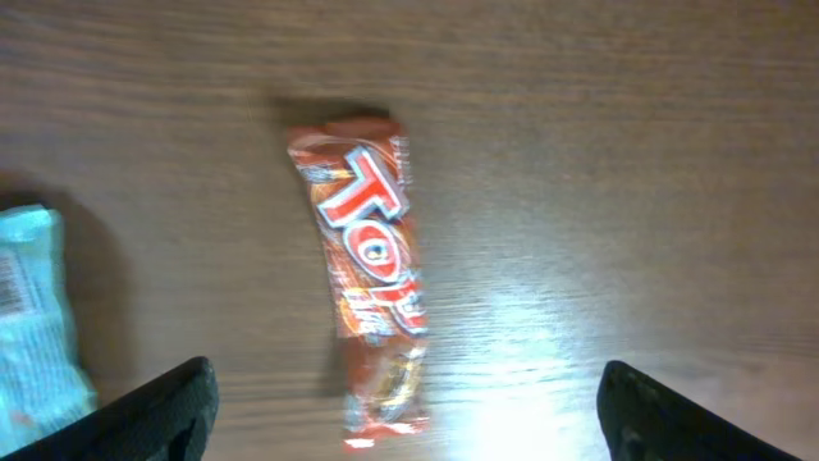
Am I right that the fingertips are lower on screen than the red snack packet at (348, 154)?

yes

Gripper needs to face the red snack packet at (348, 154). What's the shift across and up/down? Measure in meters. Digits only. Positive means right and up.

-0.024, +0.028

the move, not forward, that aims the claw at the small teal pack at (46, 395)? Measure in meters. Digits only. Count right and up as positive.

-0.147, -0.061

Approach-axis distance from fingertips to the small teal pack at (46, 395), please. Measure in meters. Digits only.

0.052

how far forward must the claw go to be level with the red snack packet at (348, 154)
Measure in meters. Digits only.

0.097

